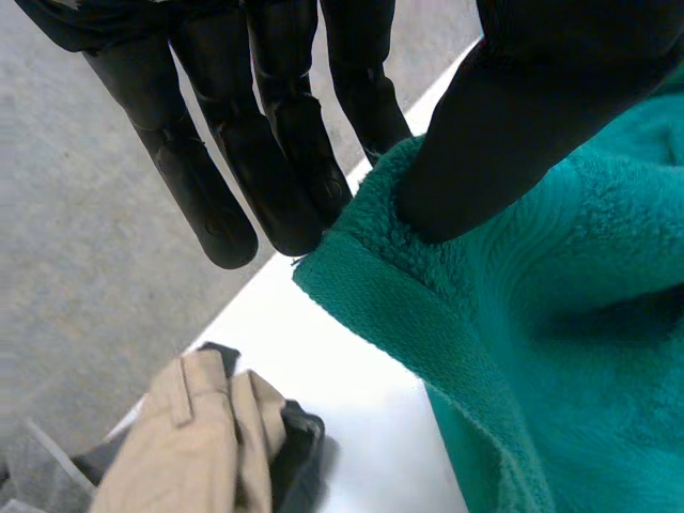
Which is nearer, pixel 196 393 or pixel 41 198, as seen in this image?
pixel 196 393

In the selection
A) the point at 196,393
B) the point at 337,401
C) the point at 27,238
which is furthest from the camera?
the point at 27,238

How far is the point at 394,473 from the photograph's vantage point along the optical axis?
11.36 inches

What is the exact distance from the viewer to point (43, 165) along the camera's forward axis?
1.826 feet

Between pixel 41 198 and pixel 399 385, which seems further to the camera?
pixel 41 198

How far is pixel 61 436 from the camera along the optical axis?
605 millimetres

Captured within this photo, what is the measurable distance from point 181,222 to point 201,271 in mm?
85

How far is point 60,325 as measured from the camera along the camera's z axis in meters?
0.588

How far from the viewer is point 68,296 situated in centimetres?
59.0

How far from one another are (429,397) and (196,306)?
0.479 meters

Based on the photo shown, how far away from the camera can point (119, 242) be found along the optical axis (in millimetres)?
615

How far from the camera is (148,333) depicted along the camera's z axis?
651 mm

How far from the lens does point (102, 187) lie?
1.953 ft

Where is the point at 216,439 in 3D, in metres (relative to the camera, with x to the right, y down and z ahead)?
(-0.085, 0.121, 0.281)

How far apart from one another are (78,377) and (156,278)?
178 mm

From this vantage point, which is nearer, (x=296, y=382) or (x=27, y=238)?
(x=296, y=382)

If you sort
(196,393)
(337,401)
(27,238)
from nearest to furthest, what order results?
(196,393), (337,401), (27,238)

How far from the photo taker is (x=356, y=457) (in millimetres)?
317

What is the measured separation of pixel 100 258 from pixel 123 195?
3.83 inches

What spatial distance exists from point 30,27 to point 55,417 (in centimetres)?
53.0

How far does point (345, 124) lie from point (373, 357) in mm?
531

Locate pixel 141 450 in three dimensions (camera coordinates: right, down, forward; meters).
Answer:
(-0.140, 0.133, 0.289)

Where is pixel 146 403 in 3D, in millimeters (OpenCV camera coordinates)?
(-148, 108, 314)
